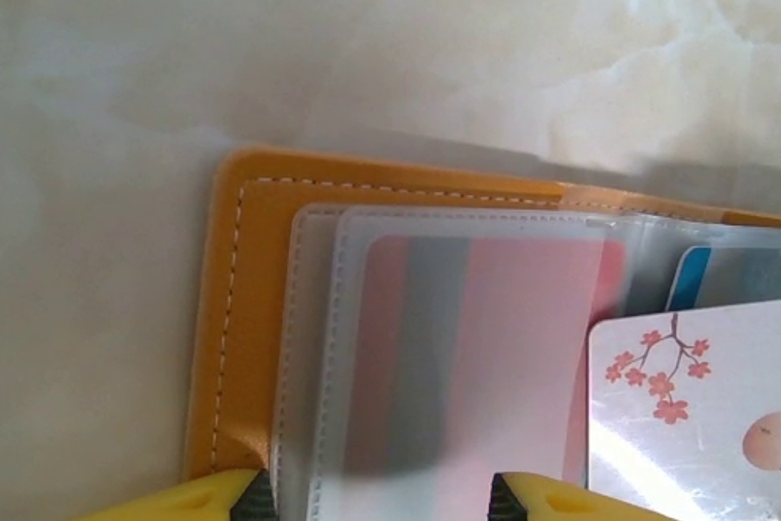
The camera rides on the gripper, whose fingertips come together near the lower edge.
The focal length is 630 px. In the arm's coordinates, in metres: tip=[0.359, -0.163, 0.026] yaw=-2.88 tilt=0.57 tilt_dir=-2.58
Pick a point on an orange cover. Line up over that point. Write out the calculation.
Orange cover: at (250, 299)
Where the gripper would land: (369, 490)
Error right in the image ~ -0.016 m
Error up in the image ~ 0.032 m
Image right, in the arm's axes = (cos(yaw), sin(yaw)) = (cos(-2.88), sin(-2.88)) = (-0.966, -0.259)
Image up, in the arm's axes = (-sin(yaw), cos(yaw)) = (0.259, -0.966)
Move = error right * image right + error up * image up = -0.016 * (-0.966, -0.259) + 0.032 * (0.259, -0.966) = (0.024, -0.027) m
Goal = tip + move = (0.359, -0.163) + (0.024, -0.027) = (0.383, -0.190) m
Distance to move = sqrt(0.024**2 + (-0.027)**2) = 0.036 m
Lined up before moving (within 0.02 m)? 0.036 >= 0.02, so no
